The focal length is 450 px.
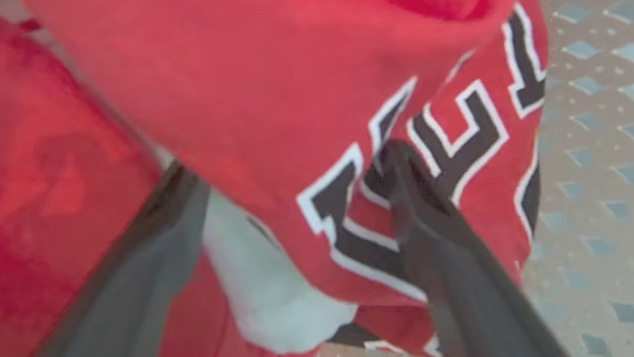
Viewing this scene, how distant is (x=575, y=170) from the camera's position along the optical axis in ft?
0.439

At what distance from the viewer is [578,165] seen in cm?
13.3

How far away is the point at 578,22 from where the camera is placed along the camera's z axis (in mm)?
117

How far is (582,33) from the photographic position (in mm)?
118
